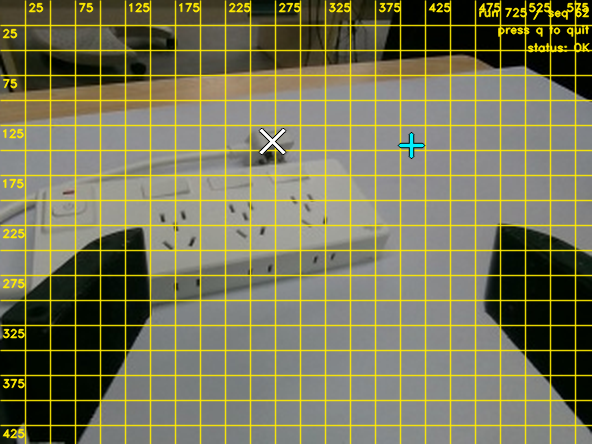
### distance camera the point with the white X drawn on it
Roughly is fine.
313 mm.

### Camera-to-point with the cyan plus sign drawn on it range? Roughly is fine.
412 mm.

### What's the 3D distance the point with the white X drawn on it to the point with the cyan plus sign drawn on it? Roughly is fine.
168 mm.

